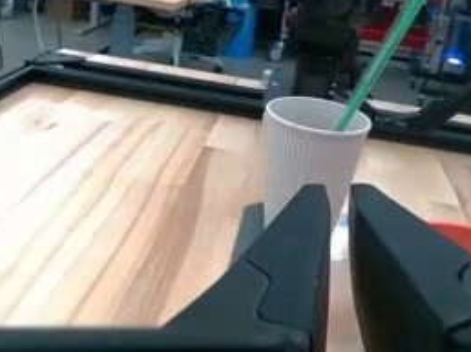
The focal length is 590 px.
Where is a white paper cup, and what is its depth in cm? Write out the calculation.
Location: (313, 154)
Edges: (267, 160), (358, 160)
Apparent span = 358 - 267 = 91 px
True span: about 7.0 cm
Distance from the camera = focal length * true span / apparent span = 590 * 7.0 / 91 = 45.4 cm
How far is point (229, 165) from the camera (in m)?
0.618
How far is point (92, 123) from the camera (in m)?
0.668
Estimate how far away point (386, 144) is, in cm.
76.1
